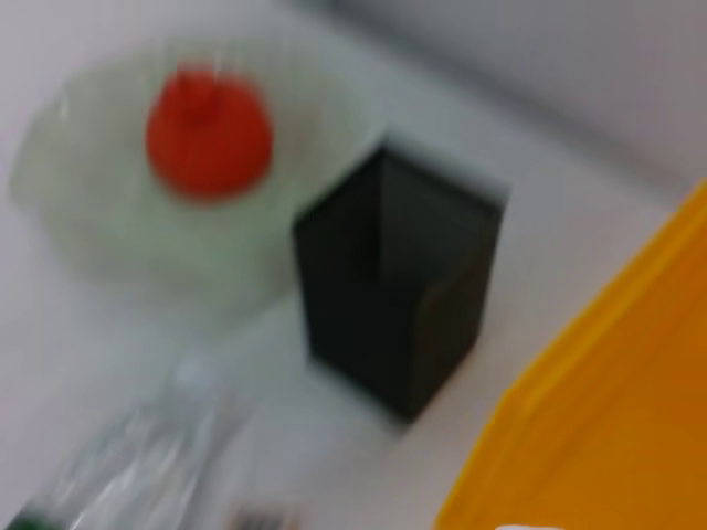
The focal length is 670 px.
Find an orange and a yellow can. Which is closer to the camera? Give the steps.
Orange: at (210, 133), depth ≈ 43.3 cm
Yellow can: at (598, 443), depth ≈ 34.6 cm
Depths: 34.6 < 43.3
Closer to the camera: yellow can
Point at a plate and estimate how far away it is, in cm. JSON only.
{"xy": [77, 209], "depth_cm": 43.5}
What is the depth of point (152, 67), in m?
0.489
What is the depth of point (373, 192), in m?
0.354
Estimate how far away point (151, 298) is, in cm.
41.9
